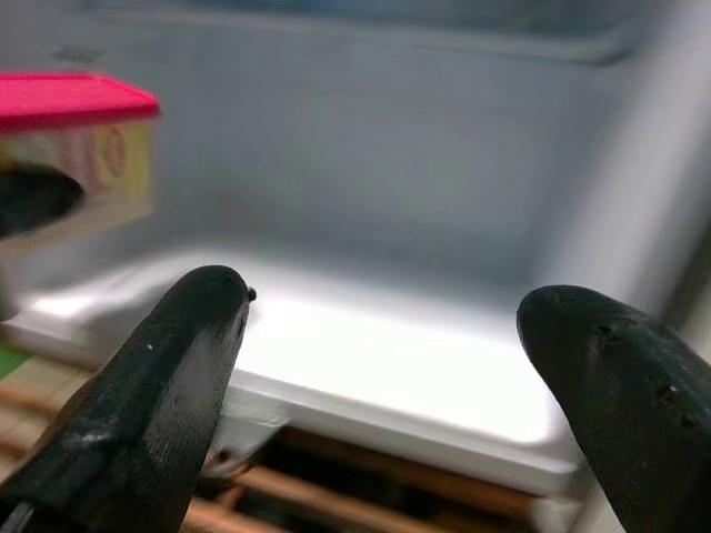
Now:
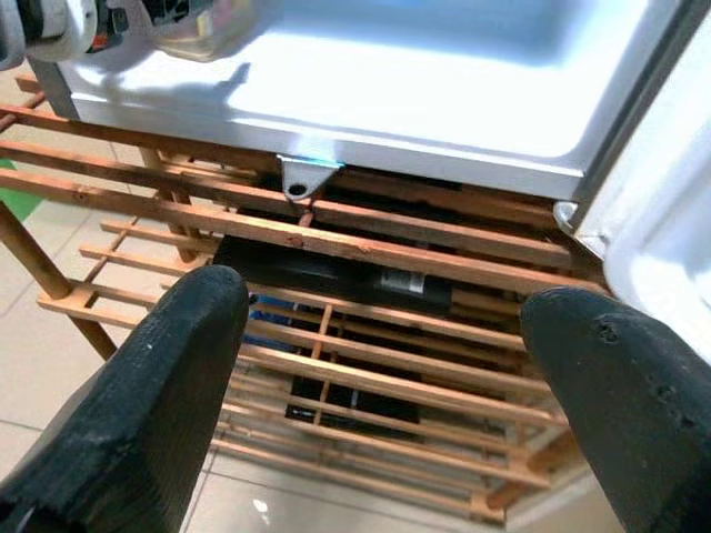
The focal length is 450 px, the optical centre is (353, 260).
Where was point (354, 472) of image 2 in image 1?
out of view
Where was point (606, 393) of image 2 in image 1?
on the gripper
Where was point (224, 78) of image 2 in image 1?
hidden
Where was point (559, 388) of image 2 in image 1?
on the gripper
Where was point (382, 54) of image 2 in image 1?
[393, 325]
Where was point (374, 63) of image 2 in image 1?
[383, 338]
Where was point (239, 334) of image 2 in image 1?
on the gripper
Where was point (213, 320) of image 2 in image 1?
on the gripper
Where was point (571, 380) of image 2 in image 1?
on the gripper
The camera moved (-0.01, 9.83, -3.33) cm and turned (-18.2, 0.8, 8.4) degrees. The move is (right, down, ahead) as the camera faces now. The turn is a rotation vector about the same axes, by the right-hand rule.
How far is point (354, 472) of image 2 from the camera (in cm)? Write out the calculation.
In image 1: out of view, so can't triangulate
Depth ≈ 77.2 cm
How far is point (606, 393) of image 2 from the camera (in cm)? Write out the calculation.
In image 1: it moves with the camera, so can't triangulate
Depth ≈ 7.4 cm
